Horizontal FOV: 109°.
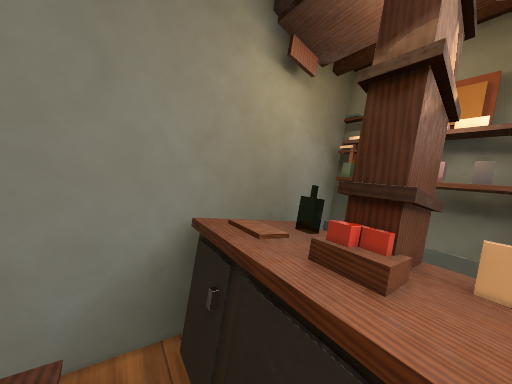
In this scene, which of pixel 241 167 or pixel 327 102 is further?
pixel 327 102

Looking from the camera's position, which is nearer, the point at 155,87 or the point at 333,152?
the point at 155,87

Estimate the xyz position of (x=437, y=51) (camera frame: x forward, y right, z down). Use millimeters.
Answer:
(673, 670, -519)

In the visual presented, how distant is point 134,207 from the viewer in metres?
1.14

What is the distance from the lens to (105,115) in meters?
1.01

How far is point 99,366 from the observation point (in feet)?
3.62

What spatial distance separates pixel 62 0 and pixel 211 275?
1.54m

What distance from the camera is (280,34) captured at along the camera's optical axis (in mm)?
1670

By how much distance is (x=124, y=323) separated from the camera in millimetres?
1183

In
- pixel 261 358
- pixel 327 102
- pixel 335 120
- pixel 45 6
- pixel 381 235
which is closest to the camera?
pixel 261 358

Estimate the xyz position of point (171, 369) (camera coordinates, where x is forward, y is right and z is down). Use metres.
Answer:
(1.157, -0.537, 1.128)

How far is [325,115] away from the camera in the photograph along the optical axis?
223.0cm

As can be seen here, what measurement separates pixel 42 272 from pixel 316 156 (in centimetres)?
239.0

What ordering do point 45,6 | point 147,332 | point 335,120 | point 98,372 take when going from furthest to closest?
point 335,120
point 147,332
point 98,372
point 45,6

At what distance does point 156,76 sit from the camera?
3.706 feet

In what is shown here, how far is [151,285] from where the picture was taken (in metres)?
1.25

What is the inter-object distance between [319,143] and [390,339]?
209.9cm

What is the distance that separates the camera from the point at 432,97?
798 mm

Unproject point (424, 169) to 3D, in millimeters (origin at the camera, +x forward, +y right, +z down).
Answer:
(865, 800, -107)

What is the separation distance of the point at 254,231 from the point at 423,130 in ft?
2.98

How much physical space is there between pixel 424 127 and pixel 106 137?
1576mm

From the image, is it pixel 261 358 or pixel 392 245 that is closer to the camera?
pixel 261 358

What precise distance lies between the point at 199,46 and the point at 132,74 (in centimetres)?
50.3
